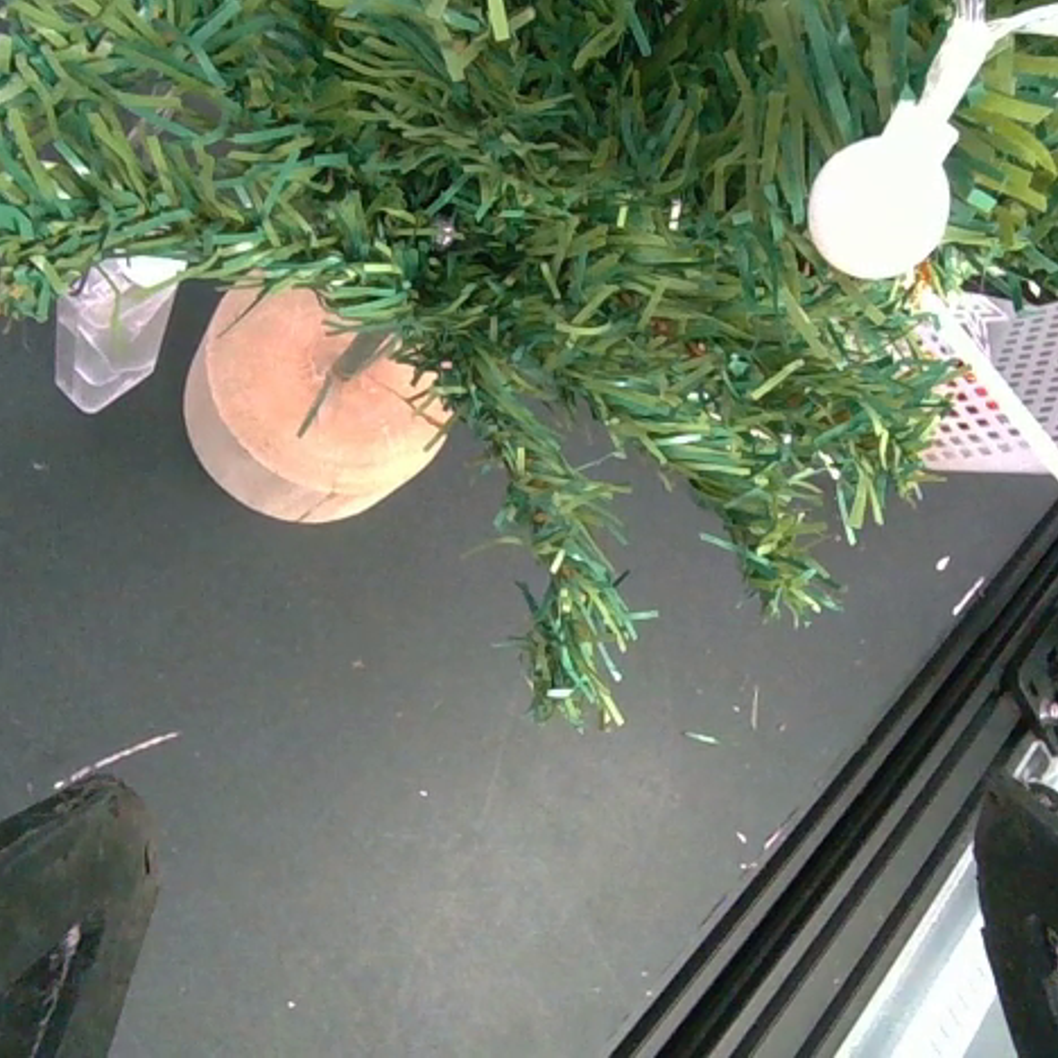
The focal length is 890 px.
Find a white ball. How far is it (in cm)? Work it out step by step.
Position in the image: (880, 200)
Edge pixels: (878, 136), (878, 276)
Size in the image = 276 - 136 = 140 px
Actual size ≈ 1.5 cm
Depth = focal length × actual size / size in the image = 890 × 1.5 / 140 = 9.5 cm
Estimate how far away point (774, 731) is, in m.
0.462
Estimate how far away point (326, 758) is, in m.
0.342
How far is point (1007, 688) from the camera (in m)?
0.570
